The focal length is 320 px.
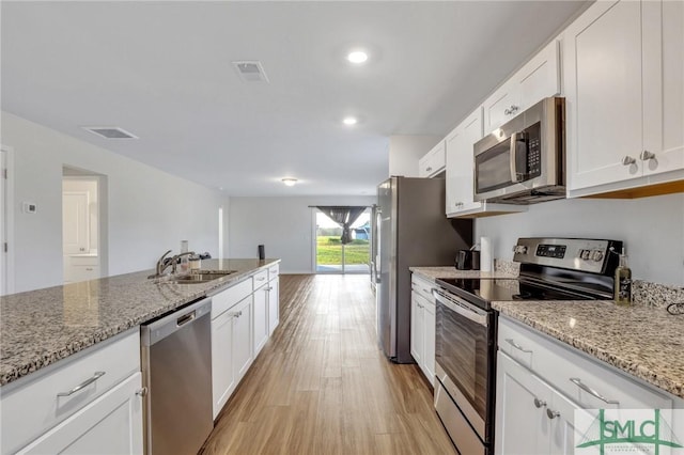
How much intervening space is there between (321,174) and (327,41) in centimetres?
441

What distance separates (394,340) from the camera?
119 inches

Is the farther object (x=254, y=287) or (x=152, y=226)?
(x=152, y=226)

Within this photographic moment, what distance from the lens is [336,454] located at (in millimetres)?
1787

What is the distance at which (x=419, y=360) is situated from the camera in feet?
8.78

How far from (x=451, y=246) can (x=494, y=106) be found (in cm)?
137

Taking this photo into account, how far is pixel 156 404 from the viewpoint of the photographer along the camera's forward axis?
1307 mm

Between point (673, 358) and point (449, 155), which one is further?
point (449, 155)

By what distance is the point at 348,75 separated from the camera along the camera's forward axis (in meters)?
2.33

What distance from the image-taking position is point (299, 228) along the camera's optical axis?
984 centimetres

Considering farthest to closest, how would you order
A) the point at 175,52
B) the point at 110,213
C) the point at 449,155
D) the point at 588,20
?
the point at 110,213
the point at 449,155
the point at 175,52
the point at 588,20

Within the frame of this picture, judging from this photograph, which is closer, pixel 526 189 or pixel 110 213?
pixel 526 189

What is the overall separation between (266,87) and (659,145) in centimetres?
235

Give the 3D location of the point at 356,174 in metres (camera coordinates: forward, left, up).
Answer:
(6.30, -0.28, 1.04)

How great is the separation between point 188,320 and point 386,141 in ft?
10.5

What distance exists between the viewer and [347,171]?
5.98 meters

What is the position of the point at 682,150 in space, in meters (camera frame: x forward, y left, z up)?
(0.94, -1.00, 0.23)

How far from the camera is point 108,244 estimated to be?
183 inches

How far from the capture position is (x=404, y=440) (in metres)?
1.90

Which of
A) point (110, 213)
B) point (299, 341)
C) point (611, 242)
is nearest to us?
point (611, 242)

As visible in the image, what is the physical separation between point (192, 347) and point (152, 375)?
32cm

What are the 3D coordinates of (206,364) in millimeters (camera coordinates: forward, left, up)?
(1762, 741, -753)

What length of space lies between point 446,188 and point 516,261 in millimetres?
948
